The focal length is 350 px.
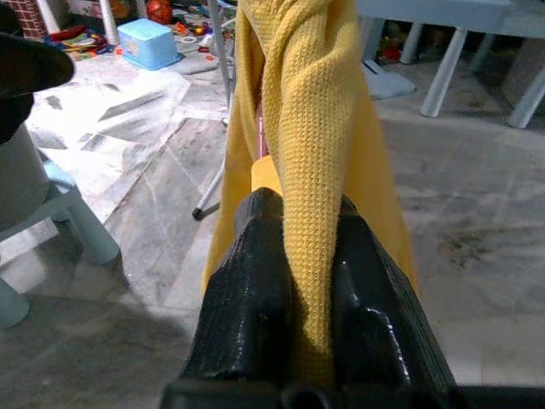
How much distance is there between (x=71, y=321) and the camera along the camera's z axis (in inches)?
34.70

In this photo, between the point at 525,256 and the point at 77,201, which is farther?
the point at 525,256

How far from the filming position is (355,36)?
0.079 meters

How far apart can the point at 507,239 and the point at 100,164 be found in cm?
144.1

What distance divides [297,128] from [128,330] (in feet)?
3.114

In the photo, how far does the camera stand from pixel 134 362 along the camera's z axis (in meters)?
0.833

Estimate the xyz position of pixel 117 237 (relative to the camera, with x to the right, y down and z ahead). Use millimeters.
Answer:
(-473, 113, 1057)

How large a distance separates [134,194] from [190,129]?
1.410 feet

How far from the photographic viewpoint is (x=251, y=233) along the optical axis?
6.5 centimetres

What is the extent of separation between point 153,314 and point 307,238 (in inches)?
37.00

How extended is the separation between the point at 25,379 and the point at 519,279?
1.324m

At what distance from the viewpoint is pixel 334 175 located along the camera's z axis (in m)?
0.065

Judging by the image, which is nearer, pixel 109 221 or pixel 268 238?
pixel 268 238

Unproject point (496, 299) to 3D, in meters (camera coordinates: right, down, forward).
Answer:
(0.619, 0.274, 0.955)

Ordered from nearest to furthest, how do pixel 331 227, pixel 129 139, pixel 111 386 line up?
pixel 331 227 → pixel 111 386 → pixel 129 139

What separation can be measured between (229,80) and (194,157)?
37.5 cm

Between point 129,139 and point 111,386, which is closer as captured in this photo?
point 111,386

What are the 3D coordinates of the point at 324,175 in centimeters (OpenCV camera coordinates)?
(1.0, -0.5, 6.4)

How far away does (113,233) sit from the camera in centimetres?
106.7

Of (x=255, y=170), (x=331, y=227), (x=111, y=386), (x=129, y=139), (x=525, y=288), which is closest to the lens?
(x=331, y=227)

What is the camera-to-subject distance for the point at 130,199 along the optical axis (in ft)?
3.835

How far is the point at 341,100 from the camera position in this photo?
0.070 metres

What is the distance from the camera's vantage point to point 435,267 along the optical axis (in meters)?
1.021
